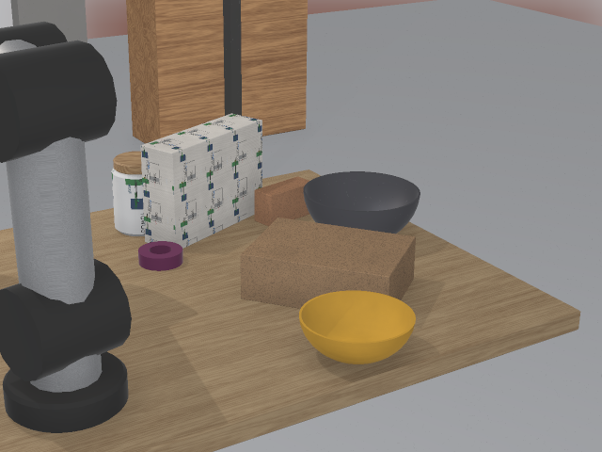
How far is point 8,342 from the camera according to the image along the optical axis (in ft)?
3.71

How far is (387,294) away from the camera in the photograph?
4.460 ft

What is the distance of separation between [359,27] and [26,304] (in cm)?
566.7

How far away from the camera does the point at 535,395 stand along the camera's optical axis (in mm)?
2586

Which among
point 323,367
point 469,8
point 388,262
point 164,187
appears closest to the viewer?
point 323,367

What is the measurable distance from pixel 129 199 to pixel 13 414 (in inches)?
20.56

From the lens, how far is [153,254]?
152.0 centimetres

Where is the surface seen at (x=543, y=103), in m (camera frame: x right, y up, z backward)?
(1.129, 0.572, -5.022)

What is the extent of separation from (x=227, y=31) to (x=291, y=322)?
2.29 m

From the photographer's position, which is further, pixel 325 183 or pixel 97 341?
pixel 325 183

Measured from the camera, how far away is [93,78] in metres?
1.05

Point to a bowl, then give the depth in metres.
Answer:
(356, 325), 1.343 metres

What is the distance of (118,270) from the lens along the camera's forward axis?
151.4 cm

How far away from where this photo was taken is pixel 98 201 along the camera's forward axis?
148.17 inches

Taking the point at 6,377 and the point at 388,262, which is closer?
the point at 6,377

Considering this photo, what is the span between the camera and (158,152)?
1.54 metres

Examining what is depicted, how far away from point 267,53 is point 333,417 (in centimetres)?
221.1

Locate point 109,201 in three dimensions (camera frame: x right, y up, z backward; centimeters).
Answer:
(-66.7, 8.4, -375.6)
